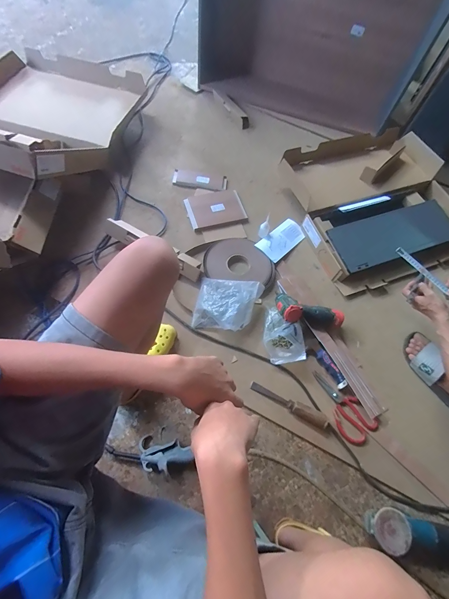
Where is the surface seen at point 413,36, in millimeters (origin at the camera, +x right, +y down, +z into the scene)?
(758, -1055, 1146)

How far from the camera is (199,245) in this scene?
101.8cm

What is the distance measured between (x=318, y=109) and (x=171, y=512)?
1735 millimetres

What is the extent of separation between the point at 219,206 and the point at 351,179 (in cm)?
53.1

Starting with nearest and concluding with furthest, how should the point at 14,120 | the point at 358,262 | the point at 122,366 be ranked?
the point at 122,366 → the point at 358,262 → the point at 14,120

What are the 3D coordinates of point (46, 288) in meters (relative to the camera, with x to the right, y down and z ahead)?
(-0.578, -0.036, 0.927)

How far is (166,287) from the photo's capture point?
1.419ft

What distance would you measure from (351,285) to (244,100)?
110.2cm

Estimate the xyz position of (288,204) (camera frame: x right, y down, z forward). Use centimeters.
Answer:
(25.5, -38.1, 114.1)

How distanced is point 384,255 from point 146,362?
0.931m

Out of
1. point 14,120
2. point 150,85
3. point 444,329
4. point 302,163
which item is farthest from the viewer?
point 150,85

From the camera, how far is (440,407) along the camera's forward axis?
848 millimetres

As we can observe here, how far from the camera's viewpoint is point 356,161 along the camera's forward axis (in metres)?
1.153

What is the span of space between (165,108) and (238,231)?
76.1cm

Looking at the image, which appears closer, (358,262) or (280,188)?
(358,262)

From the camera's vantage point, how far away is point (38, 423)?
364mm

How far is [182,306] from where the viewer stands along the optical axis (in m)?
0.925

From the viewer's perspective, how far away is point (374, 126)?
135.2cm

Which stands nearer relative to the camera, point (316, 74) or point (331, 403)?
point (331, 403)

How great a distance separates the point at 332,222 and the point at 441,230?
0.420 meters

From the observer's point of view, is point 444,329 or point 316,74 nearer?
point 444,329

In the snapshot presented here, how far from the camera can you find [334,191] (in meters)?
1.083

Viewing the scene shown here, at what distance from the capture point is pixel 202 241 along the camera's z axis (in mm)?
1050
